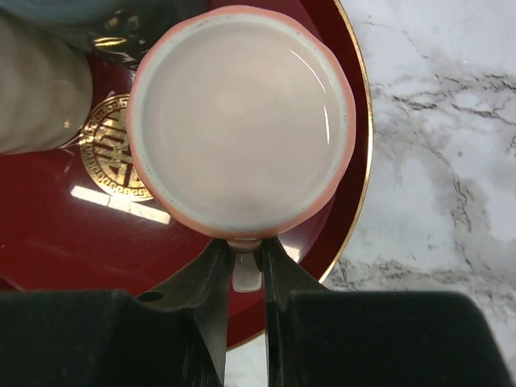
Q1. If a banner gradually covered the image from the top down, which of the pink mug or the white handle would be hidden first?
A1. the pink mug

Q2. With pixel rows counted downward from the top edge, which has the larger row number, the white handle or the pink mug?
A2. the white handle

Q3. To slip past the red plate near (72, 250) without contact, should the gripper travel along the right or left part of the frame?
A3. right

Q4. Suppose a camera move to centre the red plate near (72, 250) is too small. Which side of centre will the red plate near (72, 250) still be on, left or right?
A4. left

